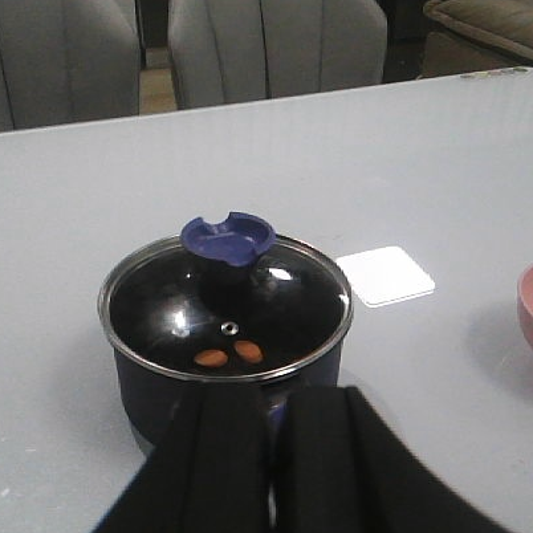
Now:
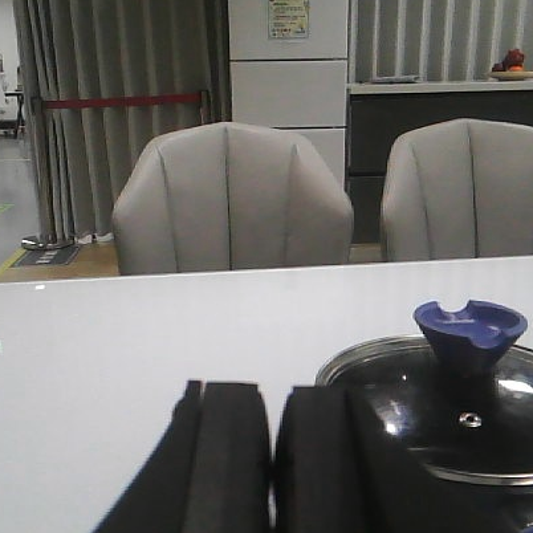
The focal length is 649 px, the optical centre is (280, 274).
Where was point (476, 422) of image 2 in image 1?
[234, 329]
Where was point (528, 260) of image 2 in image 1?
[307, 98]
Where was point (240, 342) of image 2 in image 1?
[28, 224]
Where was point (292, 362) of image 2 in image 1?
[84, 242]
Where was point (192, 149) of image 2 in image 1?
out of view
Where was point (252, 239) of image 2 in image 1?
[30, 72]
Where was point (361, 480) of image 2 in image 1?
on the gripper
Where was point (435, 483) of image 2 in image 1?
on the gripper
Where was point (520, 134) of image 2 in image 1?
out of view
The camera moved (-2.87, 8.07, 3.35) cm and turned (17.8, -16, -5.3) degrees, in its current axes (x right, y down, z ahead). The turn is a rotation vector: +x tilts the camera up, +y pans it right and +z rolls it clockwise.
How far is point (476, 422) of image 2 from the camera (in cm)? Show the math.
Same point in image 1: (234, 329)
Lens distortion: small
Corrected for the turn = (234, 329) rotated by (-17.8, 16, 5.3) degrees = (407, 553)
Disparity in y = 553 - 422 = 131 px
Pixels from centre = 553 - 274 = 279 px
Depth = (focal length * move down - pixels from centre * move ahead) / disparity = (649 * 8.07 - 279 * 3.35) / 131 = (5237.43 - 934.65) / 131 = 4302.78 / 131 = 32.8 cm
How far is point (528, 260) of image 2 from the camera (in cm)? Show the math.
Same point in image 1: (307, 98)
Lens distortion: small
Corrected for the turn = (307, 98) rotated by (-17.8, 16, 5.3) degrees = (500, 313)
Disparity in y = 313 - 260 = 53 px
Pixels from centre = 313 - 274 = 39 px
Depth = (focal length * move down - pixels from centre * move ahead) / disparity = (649 * 8.07 - 39 * 3.35) / 53 = (5237.43 - 130.65) / 53 = 5106.78 / 53 = 96.4 cm
